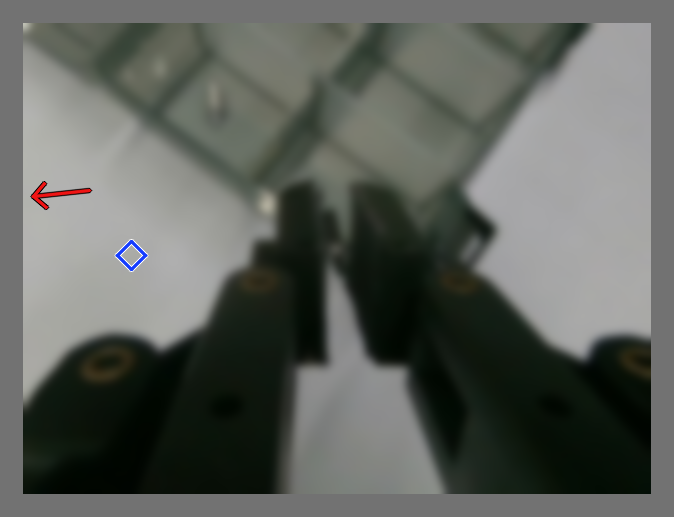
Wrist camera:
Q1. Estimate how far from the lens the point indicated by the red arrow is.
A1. Roughly 17.2 cm.

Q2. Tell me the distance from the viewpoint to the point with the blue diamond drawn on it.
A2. Roughly 17.5 cm.

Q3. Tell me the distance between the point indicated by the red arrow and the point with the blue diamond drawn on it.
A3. Roughly 4.9 cm.

